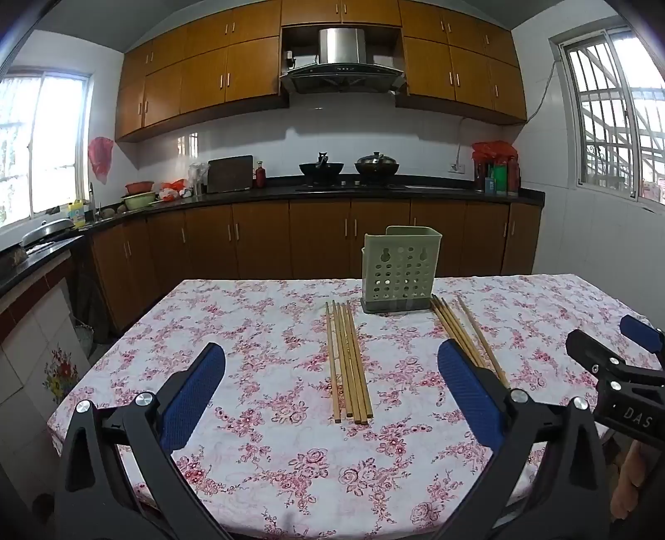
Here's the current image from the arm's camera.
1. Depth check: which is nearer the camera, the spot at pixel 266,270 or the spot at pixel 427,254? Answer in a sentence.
Of the spot at pixel 266,270 and the spot at pixel 427,254, the one in front from the camera's view is the spot at pixel 427,254.
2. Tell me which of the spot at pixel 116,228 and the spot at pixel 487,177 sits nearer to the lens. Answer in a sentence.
Between the spot at pixel 116,228 and the spot at pixel 487,177, the one closer to the camera is the spot at pixel 116,228.
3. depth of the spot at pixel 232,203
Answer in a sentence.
The depth at the spot at pixel 232,203 is 1.53 m.
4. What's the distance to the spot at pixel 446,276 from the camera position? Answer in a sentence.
The distance from the camera to the spot at pixel 446,276 comes out to 1.70 m.
